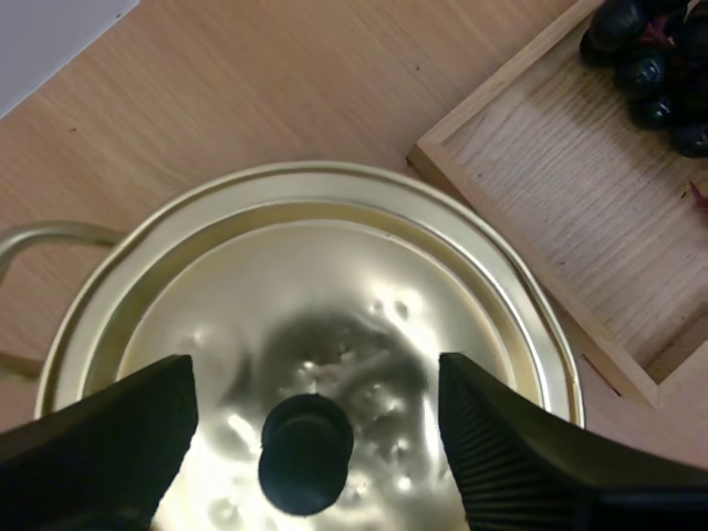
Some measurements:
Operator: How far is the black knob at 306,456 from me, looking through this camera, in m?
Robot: 0.108 m
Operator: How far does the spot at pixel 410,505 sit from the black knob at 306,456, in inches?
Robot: 1.9 in
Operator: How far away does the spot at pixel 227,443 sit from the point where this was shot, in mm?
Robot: 132 mm
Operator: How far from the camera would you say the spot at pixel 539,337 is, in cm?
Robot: 13.8 cm
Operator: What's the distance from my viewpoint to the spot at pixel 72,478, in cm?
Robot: 7.0 cm
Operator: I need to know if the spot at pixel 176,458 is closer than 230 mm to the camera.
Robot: yep
